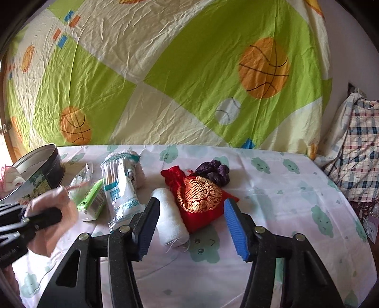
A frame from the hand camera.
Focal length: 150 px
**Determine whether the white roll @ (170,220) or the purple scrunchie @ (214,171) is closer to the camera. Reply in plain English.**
Closer: the white roll

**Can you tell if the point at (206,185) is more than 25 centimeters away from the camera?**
no

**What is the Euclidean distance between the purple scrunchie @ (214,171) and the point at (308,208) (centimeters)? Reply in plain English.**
About 19.1 centimeters, straight-line.

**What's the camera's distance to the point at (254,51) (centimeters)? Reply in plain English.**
23.7 centimeters from the camera.

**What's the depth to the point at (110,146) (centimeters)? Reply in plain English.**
It's roughly 38.4 centimeters from the lens.

